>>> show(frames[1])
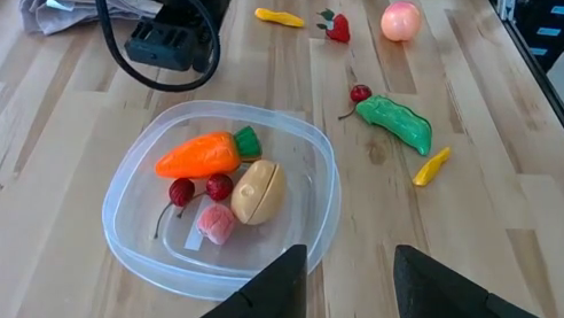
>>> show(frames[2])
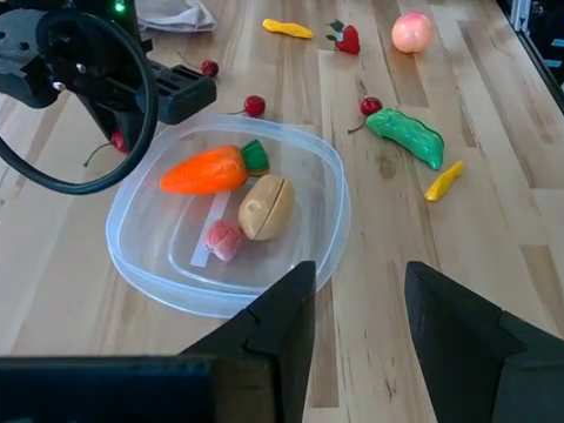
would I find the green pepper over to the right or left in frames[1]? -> Right.
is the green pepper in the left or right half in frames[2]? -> Right.
